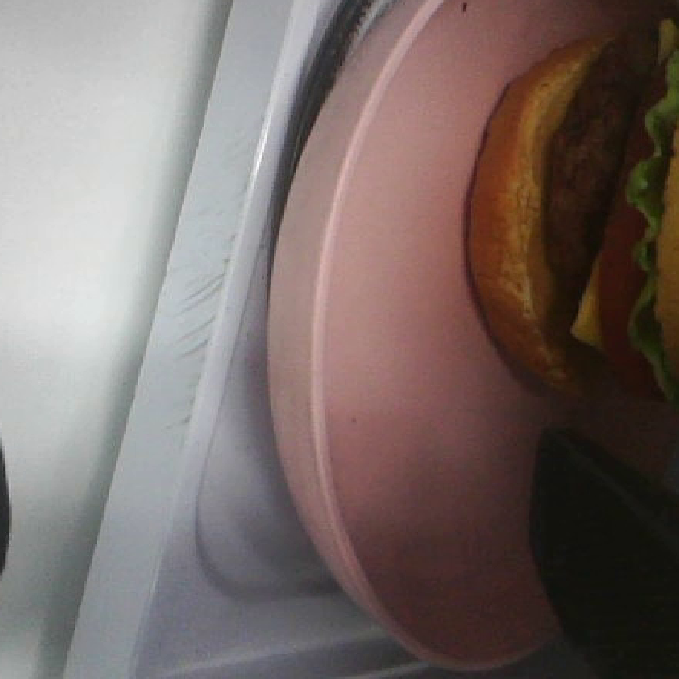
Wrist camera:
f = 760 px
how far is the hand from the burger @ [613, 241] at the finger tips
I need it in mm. 117
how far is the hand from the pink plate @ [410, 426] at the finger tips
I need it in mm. 116
